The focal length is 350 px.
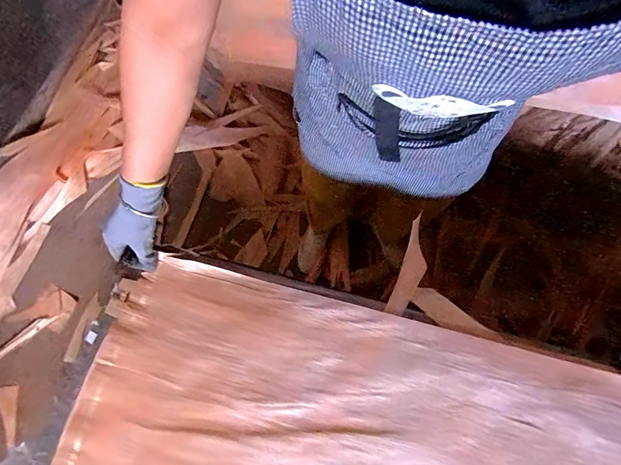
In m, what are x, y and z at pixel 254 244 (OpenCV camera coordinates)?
(-0.213, 0.044, 1.313)

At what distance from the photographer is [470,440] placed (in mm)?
432

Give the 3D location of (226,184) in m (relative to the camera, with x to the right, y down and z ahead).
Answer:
(-0.337, -0.192, 1.387)

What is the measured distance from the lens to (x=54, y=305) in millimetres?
1290

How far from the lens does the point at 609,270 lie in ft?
2.910

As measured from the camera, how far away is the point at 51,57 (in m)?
1.428

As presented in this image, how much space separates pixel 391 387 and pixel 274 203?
0.973 meters

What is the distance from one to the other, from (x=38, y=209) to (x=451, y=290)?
5.223ft

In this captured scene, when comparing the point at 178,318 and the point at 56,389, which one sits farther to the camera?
the point at 56,389

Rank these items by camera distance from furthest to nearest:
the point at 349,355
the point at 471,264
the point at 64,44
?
the point at 64,44
the point at 471,264
the point at 349,355

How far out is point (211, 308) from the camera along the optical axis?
1.654 ft

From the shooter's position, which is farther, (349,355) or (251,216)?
(251,216)

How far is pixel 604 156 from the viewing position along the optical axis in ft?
3.018

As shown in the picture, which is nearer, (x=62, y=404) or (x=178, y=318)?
(x=178, y=318)

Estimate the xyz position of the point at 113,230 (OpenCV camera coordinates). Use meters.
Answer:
(-0.276, -0.003, 0.483)

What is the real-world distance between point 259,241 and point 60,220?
2.655 ft

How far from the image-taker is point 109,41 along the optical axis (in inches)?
61.82

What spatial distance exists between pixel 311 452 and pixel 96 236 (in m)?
1.317

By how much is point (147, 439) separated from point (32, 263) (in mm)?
1248

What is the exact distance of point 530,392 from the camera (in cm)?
47.1

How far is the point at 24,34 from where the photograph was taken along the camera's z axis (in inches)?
51.37

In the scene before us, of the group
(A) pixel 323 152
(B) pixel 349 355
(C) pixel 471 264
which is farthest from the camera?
(C) pixel 471 264

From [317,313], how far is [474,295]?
0.825m
